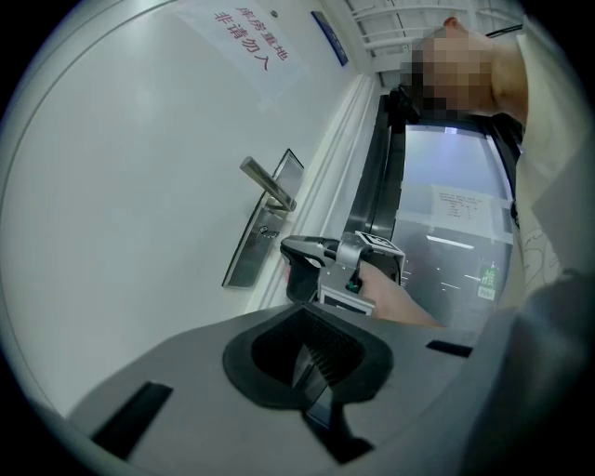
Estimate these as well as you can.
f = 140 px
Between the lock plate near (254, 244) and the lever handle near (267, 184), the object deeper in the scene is the lock plate.
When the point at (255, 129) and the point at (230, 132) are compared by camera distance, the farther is the point at (255, 129).
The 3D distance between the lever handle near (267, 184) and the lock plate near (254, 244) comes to 126 mm.
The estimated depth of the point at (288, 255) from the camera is 254 mm.
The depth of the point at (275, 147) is 271 mm.
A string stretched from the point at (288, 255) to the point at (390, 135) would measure 1104 mm.
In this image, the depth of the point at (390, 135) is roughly 745 mm.
